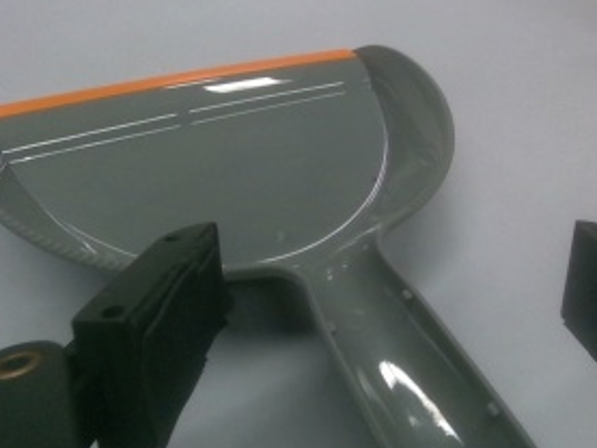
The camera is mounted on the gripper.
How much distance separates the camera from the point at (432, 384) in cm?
Somewhere near 10.8 cm.
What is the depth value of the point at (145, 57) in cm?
That's 25.6 cm.
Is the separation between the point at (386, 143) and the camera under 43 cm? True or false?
True
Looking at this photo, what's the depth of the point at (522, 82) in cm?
I'd estimate 25.7 cm.
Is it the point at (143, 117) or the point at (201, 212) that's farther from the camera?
Farther: the point at (143, 117)
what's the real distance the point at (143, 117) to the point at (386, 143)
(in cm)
The distance is about 11.0 cm.
